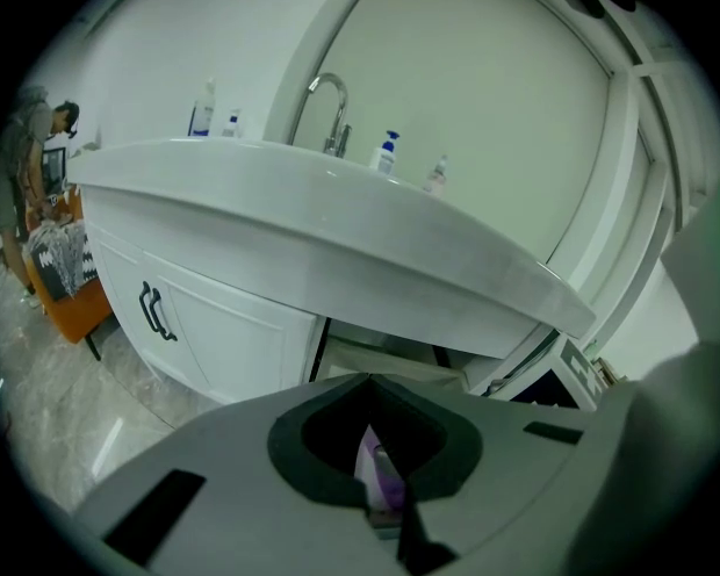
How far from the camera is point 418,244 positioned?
10.1 centimetres

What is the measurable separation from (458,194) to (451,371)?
71.4 centimetres

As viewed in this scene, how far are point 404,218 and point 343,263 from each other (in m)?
0.070

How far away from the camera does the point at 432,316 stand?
0.570 ft

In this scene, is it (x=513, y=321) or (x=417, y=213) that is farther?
(x=513, y=321)

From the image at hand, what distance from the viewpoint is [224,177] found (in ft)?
0.277

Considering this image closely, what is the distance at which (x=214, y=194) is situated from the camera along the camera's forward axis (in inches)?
3.53

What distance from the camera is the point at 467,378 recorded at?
27.6 centimetres

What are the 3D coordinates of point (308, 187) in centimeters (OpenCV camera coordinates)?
(-2.9, -5.6, 8.8)

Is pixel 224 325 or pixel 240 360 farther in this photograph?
pixel 240 360

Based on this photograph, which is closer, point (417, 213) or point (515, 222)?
point (417, 213)

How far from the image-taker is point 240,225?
136 mm

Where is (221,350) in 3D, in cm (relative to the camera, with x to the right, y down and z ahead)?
(-22.9, 10.1, 23.9)

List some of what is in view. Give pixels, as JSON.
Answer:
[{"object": "dark handle", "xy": [156, 312]}, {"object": "curved tap", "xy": [344, 102]}]

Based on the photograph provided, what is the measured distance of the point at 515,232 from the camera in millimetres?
685

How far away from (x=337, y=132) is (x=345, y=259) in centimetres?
44.4

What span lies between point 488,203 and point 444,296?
79.7cm

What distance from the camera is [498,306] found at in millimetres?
160
